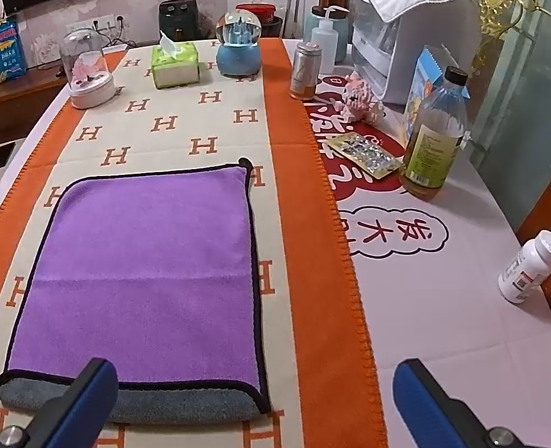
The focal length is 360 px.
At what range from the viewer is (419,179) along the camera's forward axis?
1.603 ft

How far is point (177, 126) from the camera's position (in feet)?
1.972

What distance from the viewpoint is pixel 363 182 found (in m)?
0.525

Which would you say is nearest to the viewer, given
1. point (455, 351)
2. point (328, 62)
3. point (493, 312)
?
point (455, 351)

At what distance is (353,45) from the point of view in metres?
0.769

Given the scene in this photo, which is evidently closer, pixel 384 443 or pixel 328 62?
pixel 384 443

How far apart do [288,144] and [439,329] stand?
0.367 meters

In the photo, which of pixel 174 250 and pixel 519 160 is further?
pixel 519 160

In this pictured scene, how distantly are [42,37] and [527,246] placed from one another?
2.662 meters

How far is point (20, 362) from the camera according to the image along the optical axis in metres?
0.295

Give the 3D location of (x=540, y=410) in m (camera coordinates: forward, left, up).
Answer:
(0.291, -0.326, -0.210)

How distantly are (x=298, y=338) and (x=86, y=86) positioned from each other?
0.665m

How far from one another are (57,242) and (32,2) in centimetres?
221.5

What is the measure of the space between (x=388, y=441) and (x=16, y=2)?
8.835ft

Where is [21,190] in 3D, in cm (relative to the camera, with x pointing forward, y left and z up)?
(48.5, 42.8, 6.9)

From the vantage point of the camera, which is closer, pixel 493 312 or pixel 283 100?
pixel 493 312

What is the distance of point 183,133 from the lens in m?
0.585

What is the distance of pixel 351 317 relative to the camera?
1.212 feet

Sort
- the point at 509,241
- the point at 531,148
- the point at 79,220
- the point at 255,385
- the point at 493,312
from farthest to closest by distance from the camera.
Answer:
the point at 531,148
the point at 509,241
the point at 79,220
the point at 493,312
the point at 255,385

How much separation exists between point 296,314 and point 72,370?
9.80 inches

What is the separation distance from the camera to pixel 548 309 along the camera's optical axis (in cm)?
38.7

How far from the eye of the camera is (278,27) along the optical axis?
1.727 metres

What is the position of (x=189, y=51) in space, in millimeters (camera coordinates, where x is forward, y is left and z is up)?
(706, 184, 388)
